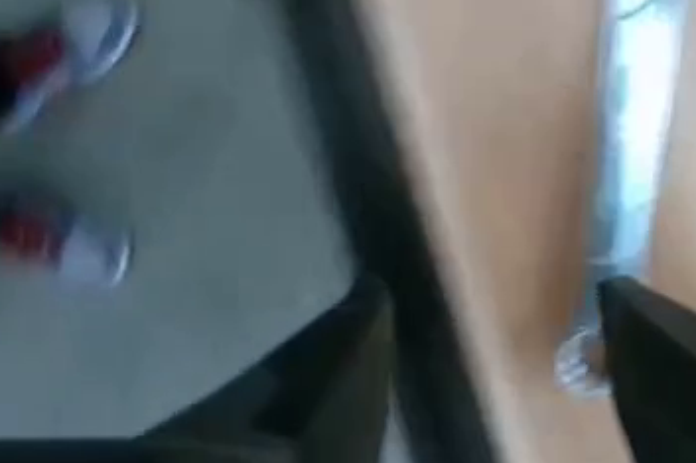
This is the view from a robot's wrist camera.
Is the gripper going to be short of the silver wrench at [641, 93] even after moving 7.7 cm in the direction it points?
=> no
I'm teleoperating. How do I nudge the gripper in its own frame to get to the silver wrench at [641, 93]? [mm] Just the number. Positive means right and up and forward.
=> (30, 29, 32)
